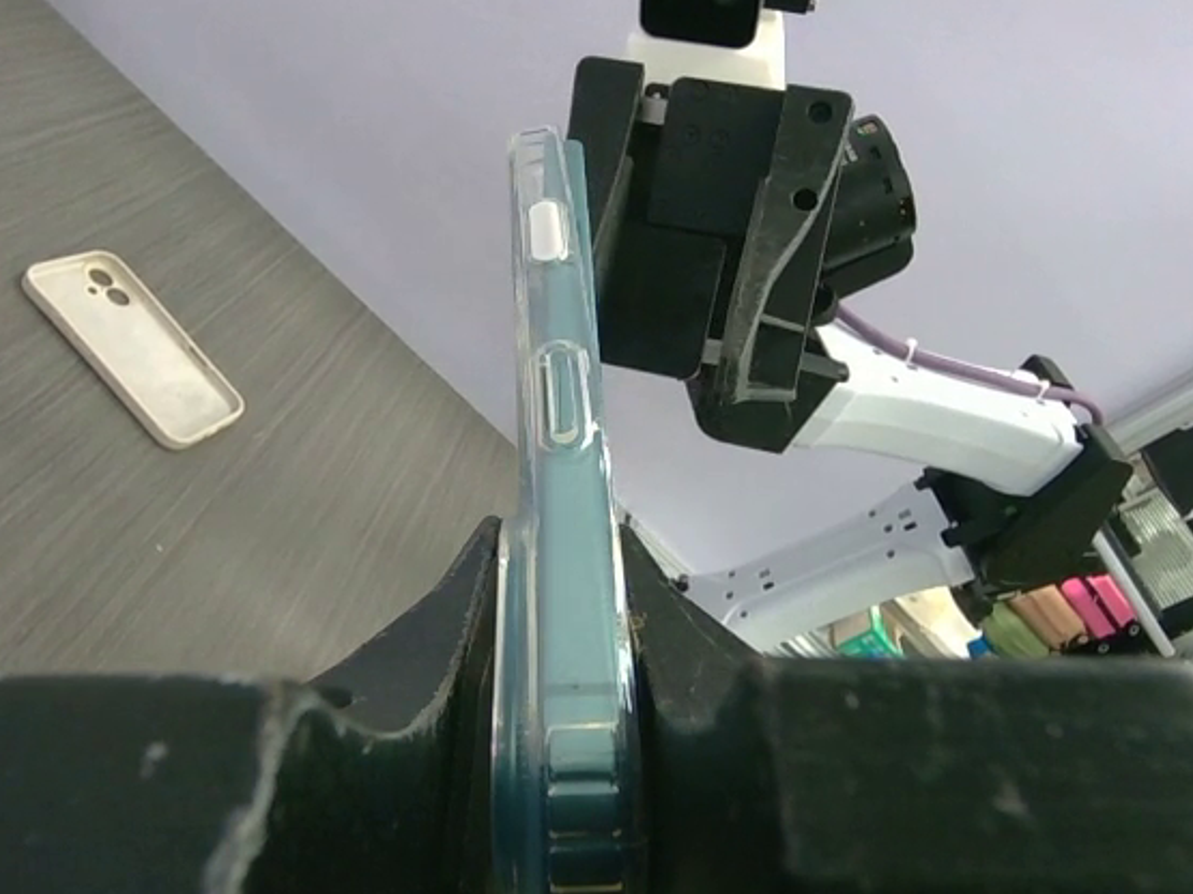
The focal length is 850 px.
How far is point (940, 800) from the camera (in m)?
0.03
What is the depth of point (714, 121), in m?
0.28
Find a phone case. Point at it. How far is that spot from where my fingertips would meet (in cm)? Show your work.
Where the fingertips would meet: at (557, 533), depth ≈ 14.9 cm
Phone case: at (89, 295), depth ≈ 55.8 cm
Forward = object depth - fingertip depth = 55.8 - 14.9 = 40.9 cm
Right of the fingertips ≈ -32.2 cm
Down from the fingertips ≈ -10.8 cm
Total distance = sqrt(forward^2 + right^2 + down^2) = sqrt(40.9^2 + (-32.2)^2 + (-10.8)^2) = 53.2 cm
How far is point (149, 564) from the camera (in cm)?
48.8
